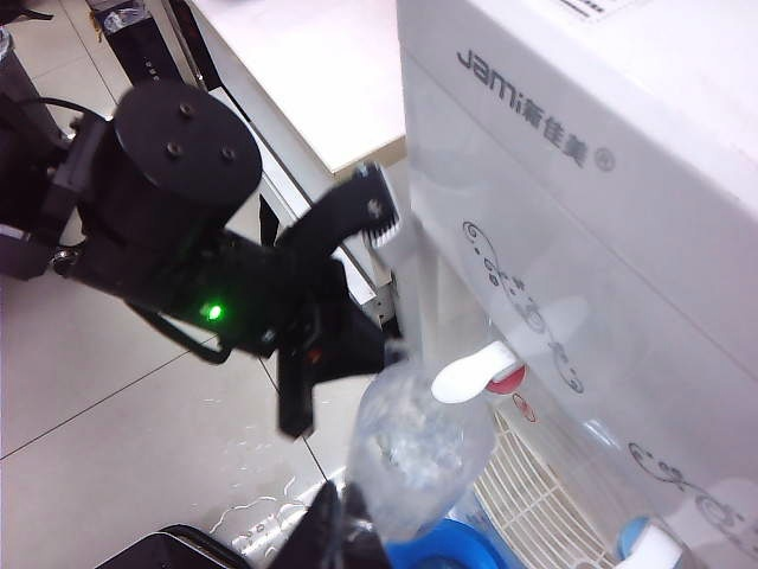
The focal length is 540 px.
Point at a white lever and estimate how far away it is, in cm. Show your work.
Location: (467, 376)
Opposite edges: (463, 358), (483, 387)
Apparent size = sqrt((483 - 463)**2 + (387 - 358)**2) = 35 px
Physical size ~ 1.7 cm
Depth = focal length * physical size / apparent size = 540 * 1.7 / 35 = 26.2 cm
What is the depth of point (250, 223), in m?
1.380
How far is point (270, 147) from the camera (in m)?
0.695
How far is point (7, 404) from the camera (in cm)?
117.0
